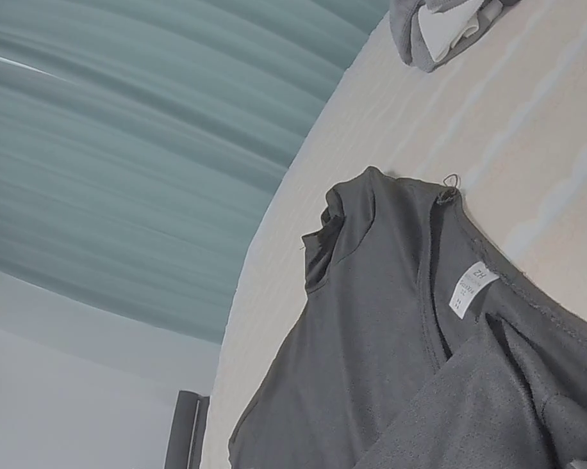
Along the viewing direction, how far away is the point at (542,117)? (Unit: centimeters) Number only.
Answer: 16.9
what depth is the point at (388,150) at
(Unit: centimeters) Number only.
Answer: 39.6
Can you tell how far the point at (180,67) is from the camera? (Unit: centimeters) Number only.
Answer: 153.5
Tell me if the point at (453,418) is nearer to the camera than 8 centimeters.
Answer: no
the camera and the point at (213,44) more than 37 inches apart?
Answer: yes
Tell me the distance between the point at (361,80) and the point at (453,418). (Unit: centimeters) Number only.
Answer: 83.6
